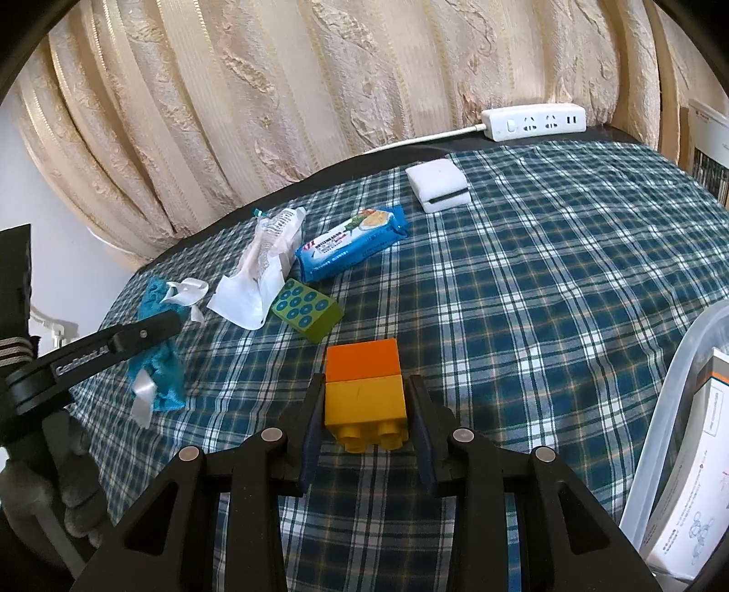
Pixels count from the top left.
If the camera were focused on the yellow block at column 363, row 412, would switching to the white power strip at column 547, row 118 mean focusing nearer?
No

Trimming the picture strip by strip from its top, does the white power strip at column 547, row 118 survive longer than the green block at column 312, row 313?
No

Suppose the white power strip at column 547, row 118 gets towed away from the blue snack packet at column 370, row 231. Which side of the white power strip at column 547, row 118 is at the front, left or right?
Right

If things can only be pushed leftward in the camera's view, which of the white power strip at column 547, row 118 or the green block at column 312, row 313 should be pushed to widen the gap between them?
The green block

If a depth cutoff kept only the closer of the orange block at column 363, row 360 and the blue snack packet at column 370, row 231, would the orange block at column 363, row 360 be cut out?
No

